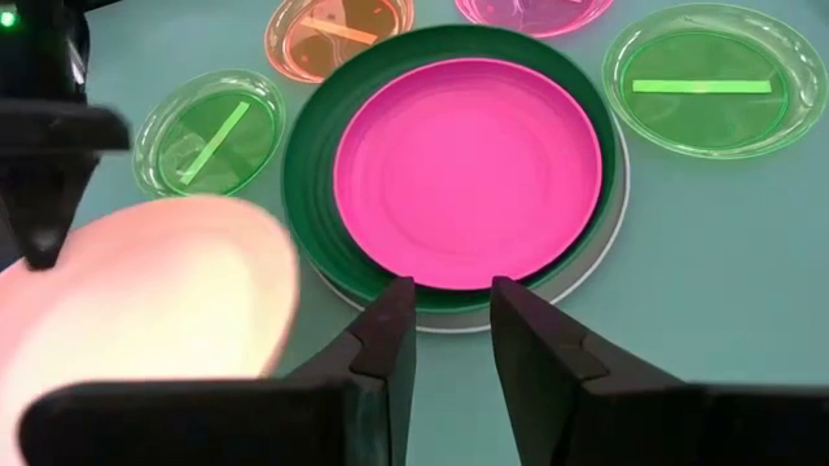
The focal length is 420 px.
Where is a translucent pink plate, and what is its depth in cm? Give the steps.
Position in the image: (542, 18)
Edge pixels: (466, 18), (593, 18)
Size in pixels = 593 - 466 = 127 px
Actual size ≈ 11.6 cm
Distance from the camera = focal length * actual size / size in pixels = 420 * 11.6 / 127 = 38.4 cm
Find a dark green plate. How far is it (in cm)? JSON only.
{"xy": [421, 47], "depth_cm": 36.2}
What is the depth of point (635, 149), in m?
0.328
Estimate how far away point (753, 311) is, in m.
0.263
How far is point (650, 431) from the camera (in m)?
0.047
